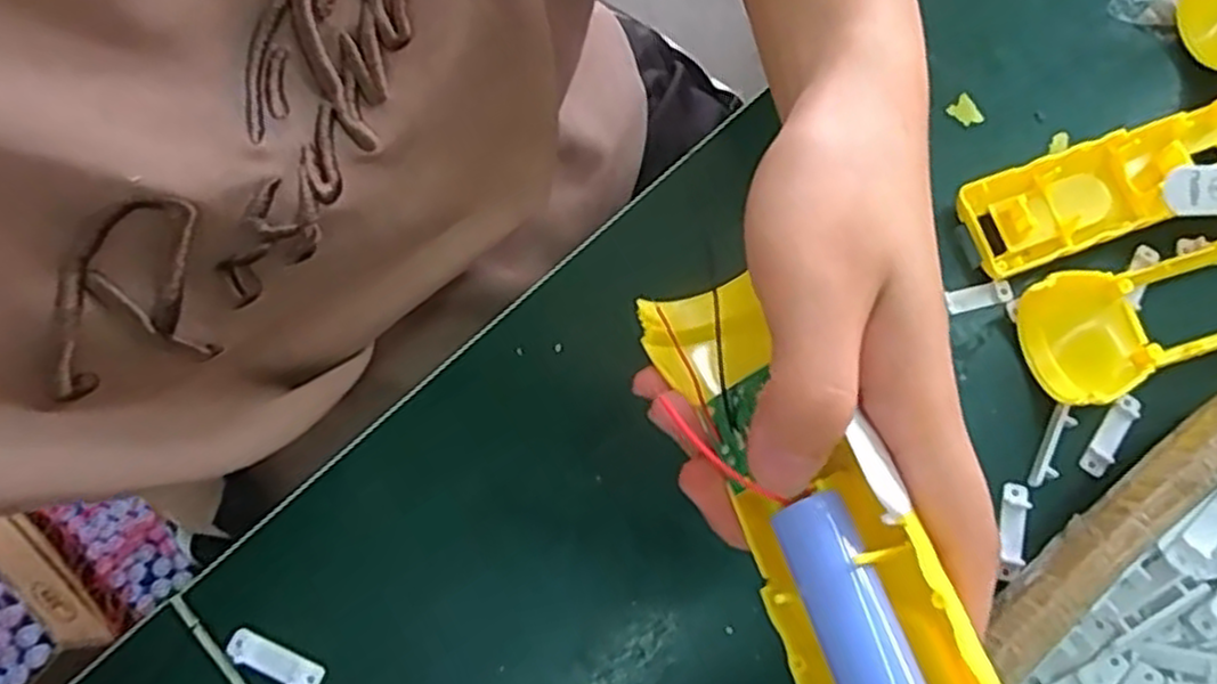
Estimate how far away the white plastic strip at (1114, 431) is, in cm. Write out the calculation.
Endpoints: (1133, 396), (1089, 475)
Real size ≈ 3.7 cm
Apparent size = √((1133 - 1089)² + (475 - 396)²) = 90 px
Focal length ≈ 830 px
Depth = focal length × real size / apparent size = 830 × 3.7 / 90 = 34.1 cm
